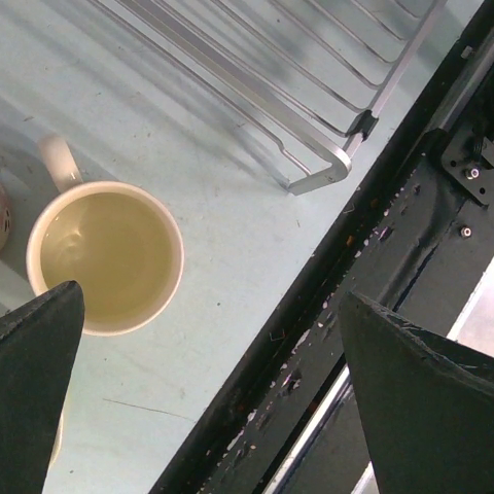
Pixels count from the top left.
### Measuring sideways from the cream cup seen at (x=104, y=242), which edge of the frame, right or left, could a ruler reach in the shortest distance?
left

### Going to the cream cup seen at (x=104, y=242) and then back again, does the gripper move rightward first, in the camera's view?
no

